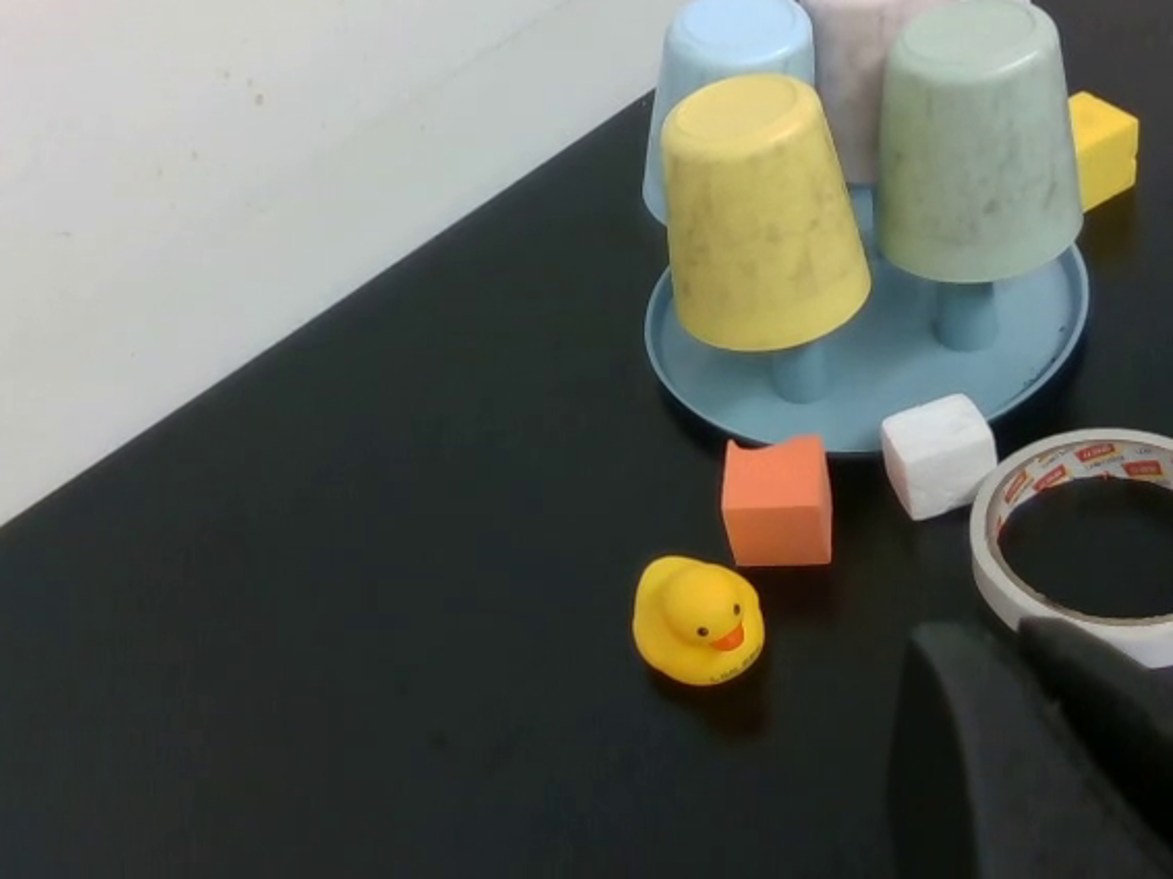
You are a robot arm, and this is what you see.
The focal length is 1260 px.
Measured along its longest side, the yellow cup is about 10.7cm.
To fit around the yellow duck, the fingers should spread 4.9cm.
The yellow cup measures 7.0cm across.
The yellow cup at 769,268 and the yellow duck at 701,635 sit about 14.3cm from each other.
